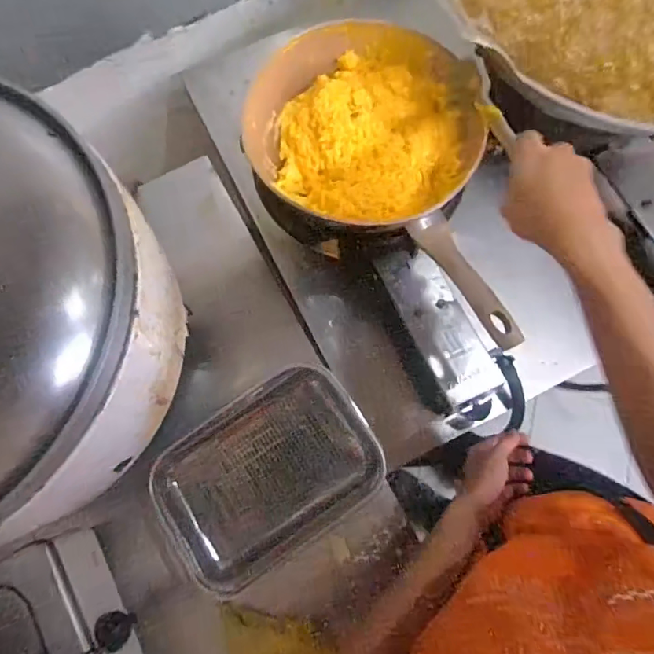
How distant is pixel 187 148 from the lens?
98.6cm

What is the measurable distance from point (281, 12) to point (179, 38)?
190 millimetres

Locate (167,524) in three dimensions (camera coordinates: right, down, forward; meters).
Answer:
(-0.212, 0.262, 0.647)

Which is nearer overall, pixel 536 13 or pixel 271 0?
pixel 536 13

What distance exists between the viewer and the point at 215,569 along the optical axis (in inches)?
25.55

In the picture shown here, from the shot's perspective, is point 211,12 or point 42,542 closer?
point 42,542

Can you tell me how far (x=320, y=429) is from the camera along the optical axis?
2.290 feet

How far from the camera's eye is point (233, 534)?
26.27 inches

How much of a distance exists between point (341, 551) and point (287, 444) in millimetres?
160

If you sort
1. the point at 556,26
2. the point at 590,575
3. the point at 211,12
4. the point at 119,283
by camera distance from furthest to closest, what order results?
1. the point at 211,12
2. the point at 556,26
3. the point at 590,575
4. the point at 119,283

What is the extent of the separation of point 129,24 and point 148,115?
0.490ft

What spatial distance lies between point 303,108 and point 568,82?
323mm

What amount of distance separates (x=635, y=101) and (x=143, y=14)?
2.451 ft

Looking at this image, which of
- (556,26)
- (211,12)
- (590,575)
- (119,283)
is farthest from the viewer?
(211,12)

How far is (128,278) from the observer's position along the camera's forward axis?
0.43m

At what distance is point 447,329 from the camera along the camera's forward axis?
25.87 inches

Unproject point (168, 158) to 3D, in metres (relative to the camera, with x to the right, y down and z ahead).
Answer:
(-0.316, -0.337, 0.976)

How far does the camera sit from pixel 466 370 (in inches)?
25.80

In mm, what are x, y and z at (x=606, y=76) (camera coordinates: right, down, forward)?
(327, -293, 571)

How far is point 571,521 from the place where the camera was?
21.81 inches

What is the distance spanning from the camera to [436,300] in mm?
655

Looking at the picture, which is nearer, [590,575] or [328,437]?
[590,575]

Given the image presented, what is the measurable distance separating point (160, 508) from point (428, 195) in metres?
0.54
